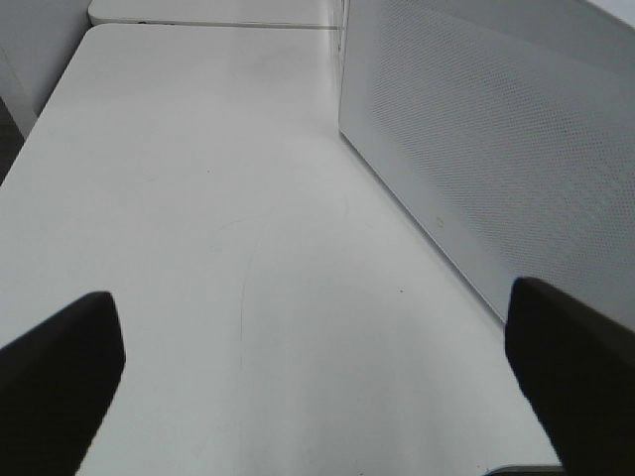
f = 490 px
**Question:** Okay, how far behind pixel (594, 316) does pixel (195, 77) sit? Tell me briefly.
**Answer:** Compared with pixel (594, 316), pixel (195, 77) is farther from the lens by 51.5 centimetres.

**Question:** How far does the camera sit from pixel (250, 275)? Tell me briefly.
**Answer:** The range from the camera to pixel (250, 275) is 42.3 centimetres.

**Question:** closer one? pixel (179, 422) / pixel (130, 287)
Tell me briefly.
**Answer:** Between pixel (130, 287) and pixel (179, 422), the nearer to the camera turns out to be pixel (179, 422).

